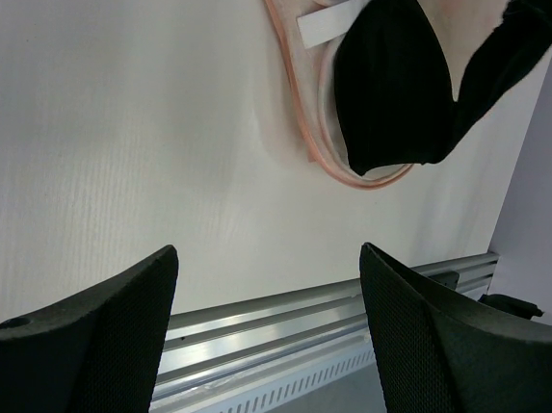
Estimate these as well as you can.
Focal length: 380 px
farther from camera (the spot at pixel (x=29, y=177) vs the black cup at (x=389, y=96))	black cup at (x=389, y=96)
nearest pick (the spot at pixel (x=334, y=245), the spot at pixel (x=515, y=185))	spot at pixel (x=334, y=245)
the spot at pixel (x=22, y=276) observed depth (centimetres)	21
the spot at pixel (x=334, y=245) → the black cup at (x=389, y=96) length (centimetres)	16
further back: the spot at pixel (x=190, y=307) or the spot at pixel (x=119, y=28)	spot at pixel (x=190, y=307)
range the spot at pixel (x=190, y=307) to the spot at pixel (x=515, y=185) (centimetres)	71
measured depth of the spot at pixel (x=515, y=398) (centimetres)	6
